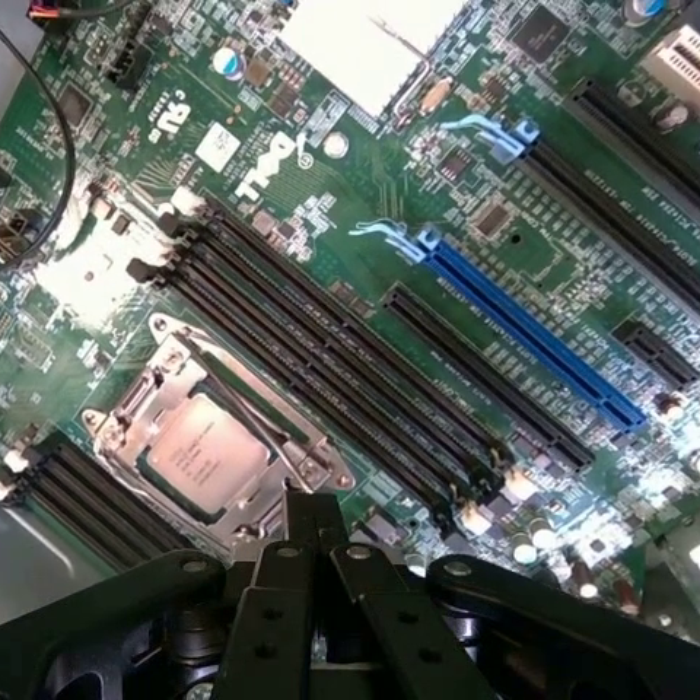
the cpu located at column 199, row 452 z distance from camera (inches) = 9.1
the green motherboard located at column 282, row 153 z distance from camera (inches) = 7.8
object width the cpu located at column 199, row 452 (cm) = 4.2
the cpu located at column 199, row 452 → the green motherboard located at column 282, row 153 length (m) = 0.119
